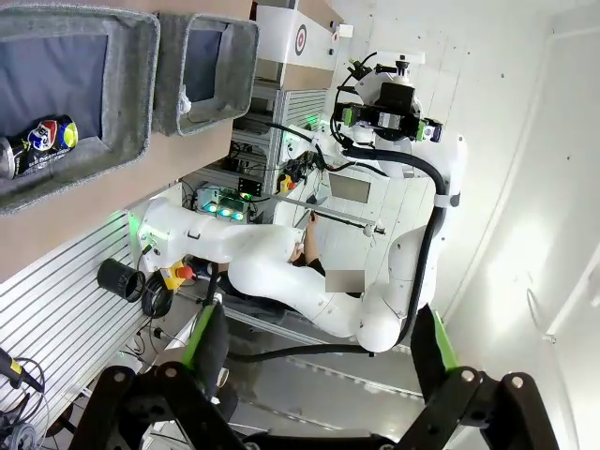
If I'm looking through this camera, how far away is point (311, 190) (meters)?
Answer: 2.54 meters.
Which one is more distant from the lens: point (350, 232) or the flattened dark printed can at (37, 144)?
Answer: Point (350, 232).
Camera-to-point (238, 188) range (meters)?
Answer: 2.01 meters.
So how far away from us is point (247, 140) in this picture (meters)?
Answer: 1.84 meters.
